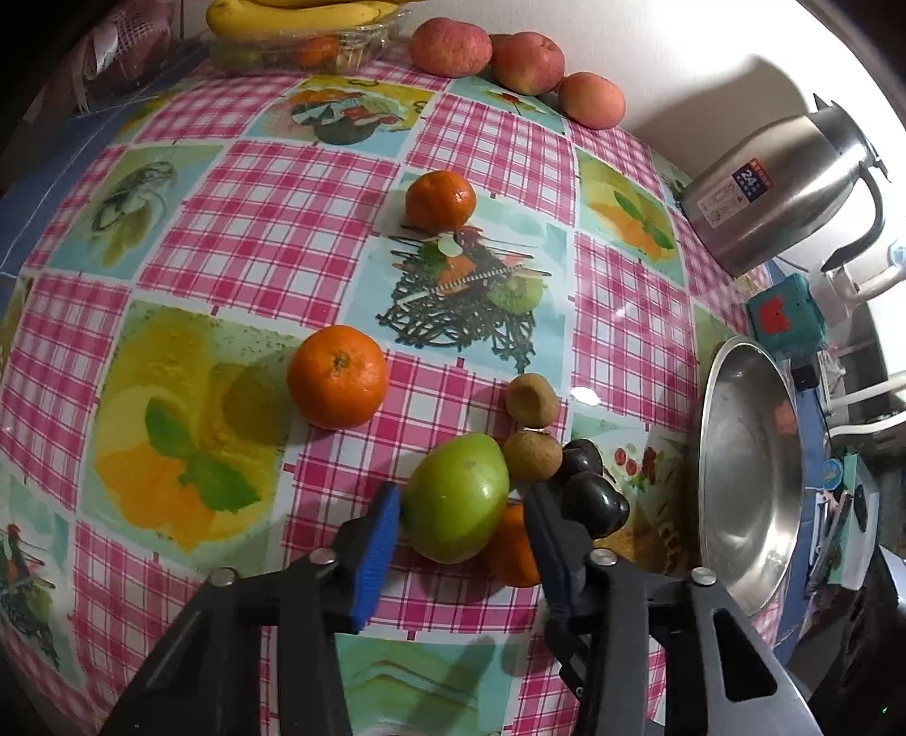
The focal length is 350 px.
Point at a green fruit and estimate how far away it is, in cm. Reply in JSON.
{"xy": [453, 509], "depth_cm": 11.5}
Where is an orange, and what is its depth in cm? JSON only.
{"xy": [512, 549], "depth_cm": 12.4}
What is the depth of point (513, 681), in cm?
13.5
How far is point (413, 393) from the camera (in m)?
0.156
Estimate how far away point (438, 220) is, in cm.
16.1
